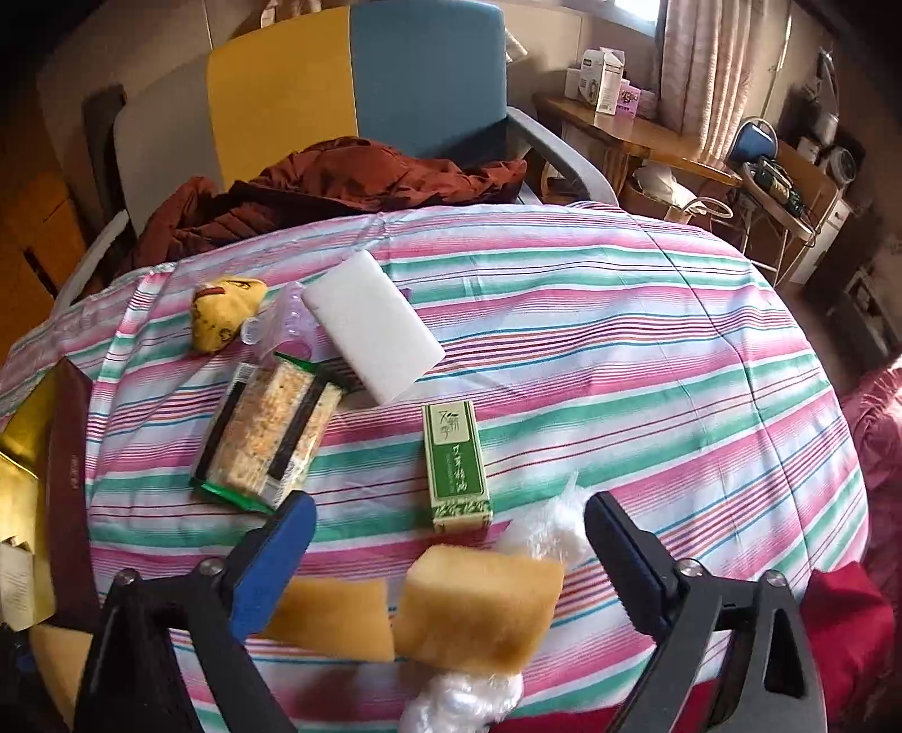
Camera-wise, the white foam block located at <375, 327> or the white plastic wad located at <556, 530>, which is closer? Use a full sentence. Looking at the white foam block located at <375, 327> and the white plastic wad located at <556, 530>, the camera sits closer to the white plastic wad.
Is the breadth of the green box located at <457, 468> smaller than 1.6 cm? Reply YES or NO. NO
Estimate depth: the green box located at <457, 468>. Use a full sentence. In camera coordinates, the green box located at <457, 468> has a depth of 18.3 cm.
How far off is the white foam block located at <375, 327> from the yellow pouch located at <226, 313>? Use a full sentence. distance from the yellow pouch located at <226, 313> to the white foam block located at <375, 327> is roughly 13.4 cm
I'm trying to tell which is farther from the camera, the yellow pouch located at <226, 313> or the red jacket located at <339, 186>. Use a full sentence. Looking at the yellow pouch located at <226, 313> and the red jacket located at <339, 186>, the one further back is the red jacket.
